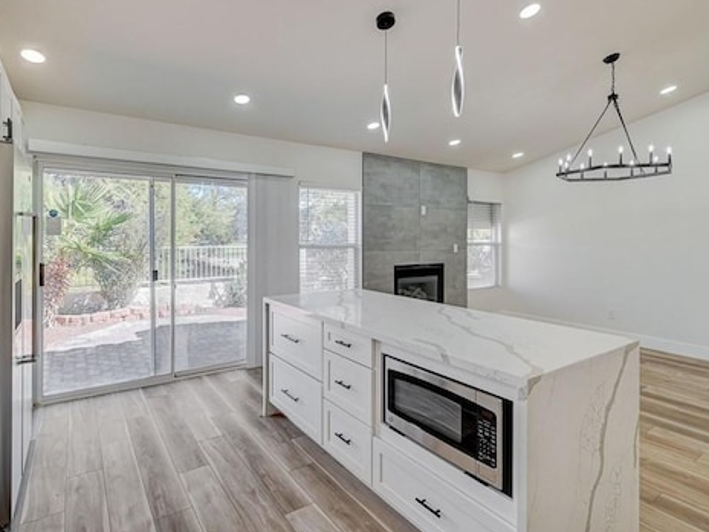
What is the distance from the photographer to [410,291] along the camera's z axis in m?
5.83

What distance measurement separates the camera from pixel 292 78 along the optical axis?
3096mm

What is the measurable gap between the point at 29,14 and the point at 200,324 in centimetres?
287

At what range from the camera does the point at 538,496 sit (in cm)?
147

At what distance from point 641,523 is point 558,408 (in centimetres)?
120

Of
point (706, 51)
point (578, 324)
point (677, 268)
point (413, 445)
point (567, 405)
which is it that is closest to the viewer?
point (567, 405)

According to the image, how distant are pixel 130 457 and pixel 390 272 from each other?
3795 mm

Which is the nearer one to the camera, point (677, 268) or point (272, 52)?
point (272, 52)

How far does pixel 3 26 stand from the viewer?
2.03m

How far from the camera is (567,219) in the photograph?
618 centimetres

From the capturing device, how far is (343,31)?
259 centimetres

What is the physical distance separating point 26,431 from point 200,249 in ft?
6.84

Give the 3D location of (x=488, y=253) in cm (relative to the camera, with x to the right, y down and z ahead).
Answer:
(234, -26, 715)

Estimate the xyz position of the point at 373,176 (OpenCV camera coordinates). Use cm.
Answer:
(24, -124, 528)

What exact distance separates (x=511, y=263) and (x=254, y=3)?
6.12 metres

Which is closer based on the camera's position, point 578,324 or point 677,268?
point 677,268

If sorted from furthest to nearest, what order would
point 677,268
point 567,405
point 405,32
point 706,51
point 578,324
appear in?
point 578,324 > point 677,268 > point 706,51 > point 405,32 > point 567,405

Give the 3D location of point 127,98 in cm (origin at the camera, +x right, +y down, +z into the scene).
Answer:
(-193, -142, 303)

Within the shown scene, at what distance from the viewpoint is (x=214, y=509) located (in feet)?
6.75

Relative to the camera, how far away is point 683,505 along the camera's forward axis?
2.30 meters

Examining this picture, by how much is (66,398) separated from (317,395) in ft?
7.86

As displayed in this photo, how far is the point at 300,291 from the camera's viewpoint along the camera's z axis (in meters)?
4.68

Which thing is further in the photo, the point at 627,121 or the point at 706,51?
the point at 627,121
